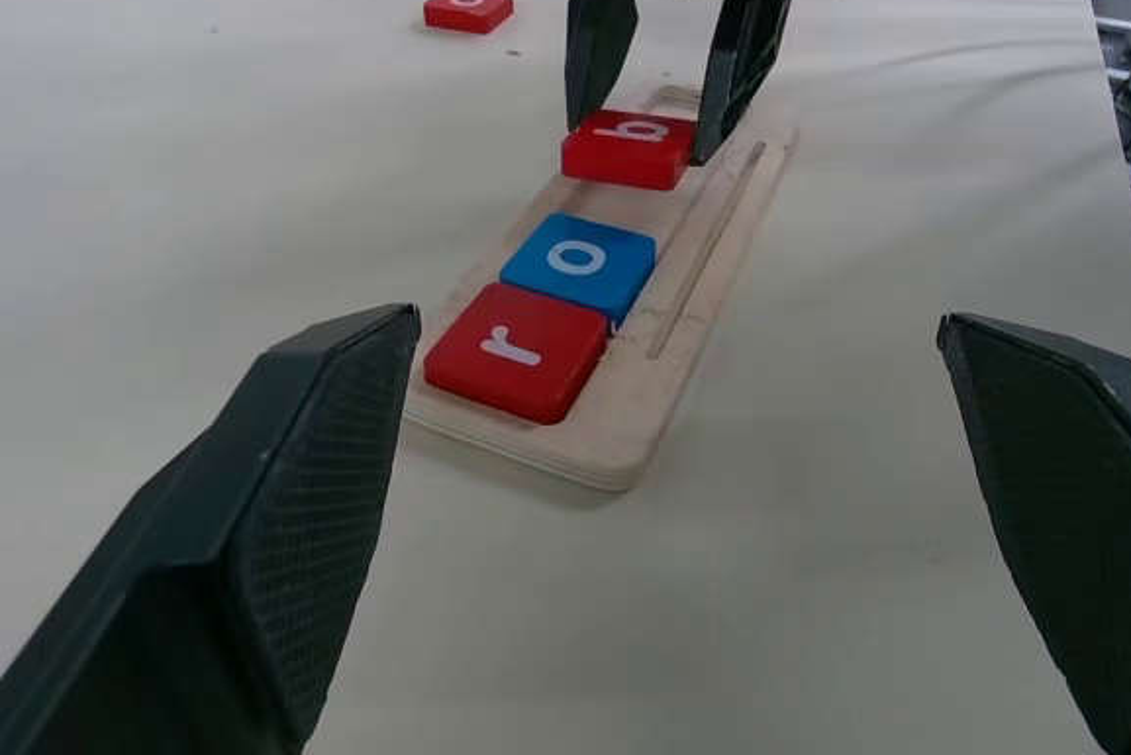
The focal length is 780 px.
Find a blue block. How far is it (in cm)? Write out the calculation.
Location: (585, 263)
Endpoints: (526, 242), (644, 284)
Size in the image = sqrt((644 - 526)^2 + (284 - 242)^2) = 125 px
Physical size: about 3.0 cm
Distance from the camera = focal length * physical size / size in the image = 780 * 3.0 / 125 = 18.7 cm
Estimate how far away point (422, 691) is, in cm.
10.2
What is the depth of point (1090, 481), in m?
0.070
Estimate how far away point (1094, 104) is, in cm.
28.8
